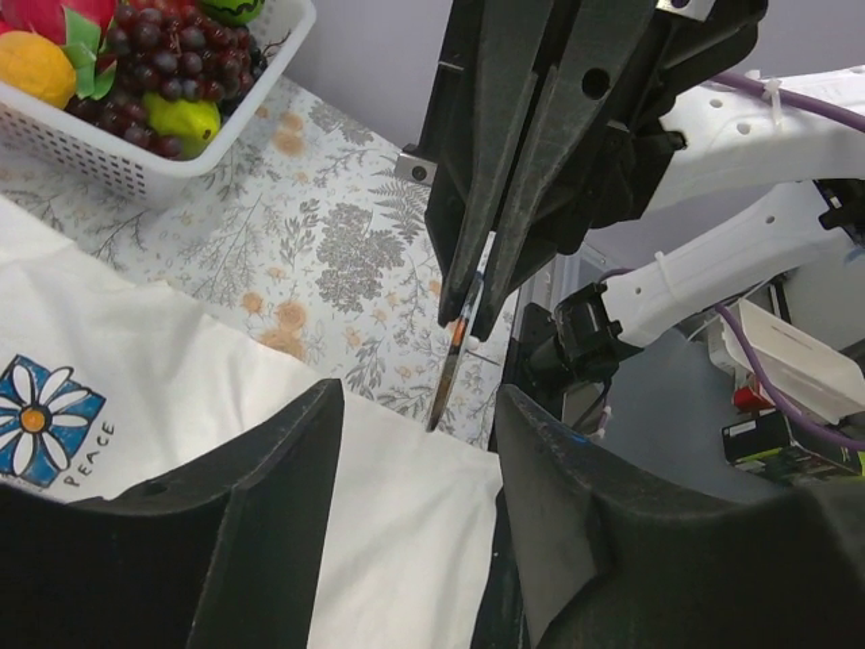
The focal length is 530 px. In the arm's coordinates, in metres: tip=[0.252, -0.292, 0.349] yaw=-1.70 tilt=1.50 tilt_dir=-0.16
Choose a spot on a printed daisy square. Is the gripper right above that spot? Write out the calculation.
Printed daisy square: pixel (49, 411)
Where the gripper would land: (221, 579)
Gap right in the image ~ -0.146 m
Gap up in the image ~ 0.098 m
Image right, in the arm's axes = (cos(yaw), sin(yaw)) = (cos(-1.70), sin(-1.70)) = (-0.129, -0.992)
Image up, in the arm's axes = (-sin(yaw), cos(yaw)) = (0.992, -0.129)
Move = gap right * image right + gap up * image up = -0.146 * (-0.129, -0.992) + 0.098 * (0.992, -0.129) = (0.116, 0.132) m
Target = tip + move = (0.252, -0.292) + (0.116, 0.132) = (0.368, -0.160) m
Distance to move = sqrt(0.116**2 + 0.132**2) = 0.176 m
Lined up (within 0.02 m)? 0.176 >= 0.02, so no
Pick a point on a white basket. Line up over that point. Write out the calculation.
White basket: pixel (41, 129)
Where the gripper would land: (221, 579)
Gap right in the image ~ -0.222 m
Gap up in the image ~ 0.303 m
Image right, in the arm's axes = (cos(yaw), sin(yaw)) = (cos(-1.70), sin(-1.70)) = (-0.129, -0.992)
Image up, in the arm's axes = (-sin(yaw), cos(yaw)) = (0.992, -0.129)
Move = gap right * image right + gap up * image up = -0.222 * (-0.129, -0.992) + 0.303 * (0.992, -0.129) = (0.329, 0.181) m
Target = tip + move = (0.252, -0.292) + (0.329, 0.181) = (0.581, -0.111) m
Distance to move = sqrt(0.329**2 + 0.181**2) = 0.376 m
Lined up to begin with (within 0.02 m)? 0.376 >= 0.02, so no
